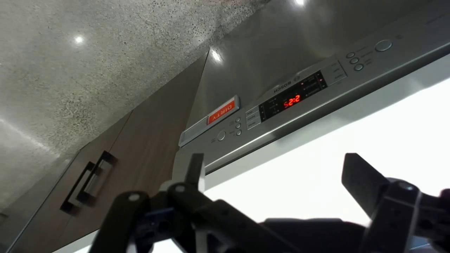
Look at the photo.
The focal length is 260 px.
Input: How long is the dark display at <313, 83>?
Output: Approx. 120 millimetres
Input: The dark display at <313, 83> is how far from the camera?
Output: Approx. 411 millimetres
